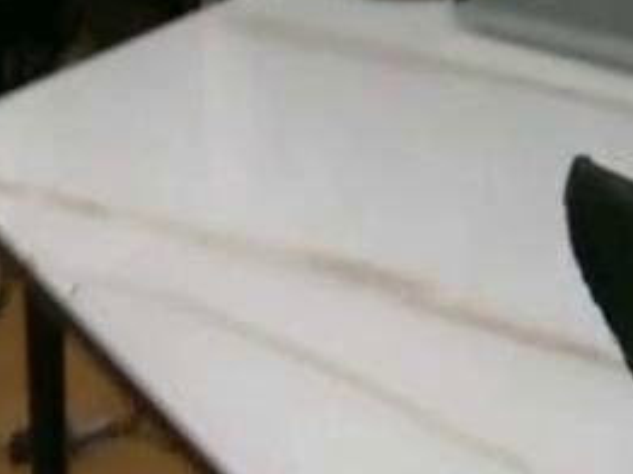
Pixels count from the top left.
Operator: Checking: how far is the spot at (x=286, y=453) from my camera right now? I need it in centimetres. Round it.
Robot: Around 44 centimetres.
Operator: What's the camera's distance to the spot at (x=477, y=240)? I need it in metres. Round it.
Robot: Maybe 0.59 metres.
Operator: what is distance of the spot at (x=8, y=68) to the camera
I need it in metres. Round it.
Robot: Roughly 2.50 metres.
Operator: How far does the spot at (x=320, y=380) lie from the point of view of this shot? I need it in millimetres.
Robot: Depth: 484 millimetres.
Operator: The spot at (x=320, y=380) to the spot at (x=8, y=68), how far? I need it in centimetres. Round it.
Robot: Roughly 232 centimetres in a straight line.
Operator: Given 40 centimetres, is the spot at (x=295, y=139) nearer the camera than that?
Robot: No
